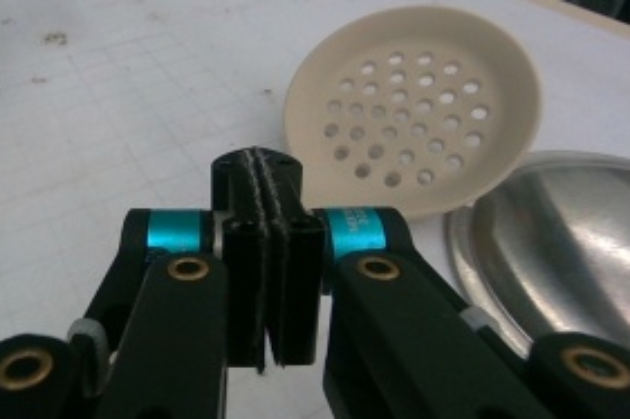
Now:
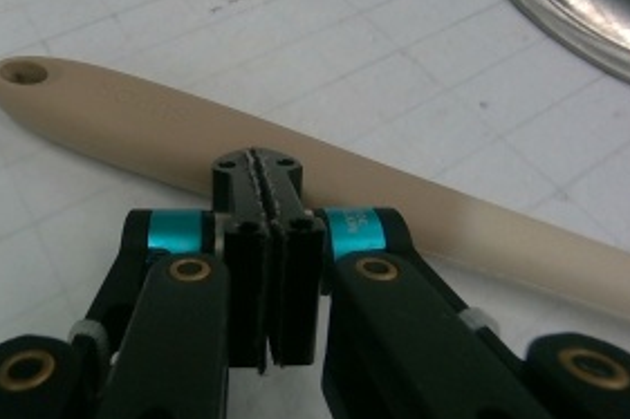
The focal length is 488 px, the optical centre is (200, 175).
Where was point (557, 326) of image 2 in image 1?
out of view
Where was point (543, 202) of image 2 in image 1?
out of view
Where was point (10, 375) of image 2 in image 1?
on the gripper
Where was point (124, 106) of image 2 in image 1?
out of view
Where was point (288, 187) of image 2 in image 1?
on the gripper
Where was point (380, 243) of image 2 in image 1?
on the gripper
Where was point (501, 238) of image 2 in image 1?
out of view
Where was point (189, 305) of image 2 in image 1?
on the gripper
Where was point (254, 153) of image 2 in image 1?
on the gripper
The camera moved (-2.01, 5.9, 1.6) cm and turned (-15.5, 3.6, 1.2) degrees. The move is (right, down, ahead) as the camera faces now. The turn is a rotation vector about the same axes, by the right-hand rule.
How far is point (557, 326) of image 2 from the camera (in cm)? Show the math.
Same point in image 1: out of view, so can't triangulate
Depth by eye ~ 9.3 cm
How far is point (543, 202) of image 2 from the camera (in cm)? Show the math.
Same point in image 1: out of view, so can't triangulate
Depth by eye ~ 12.0 cm
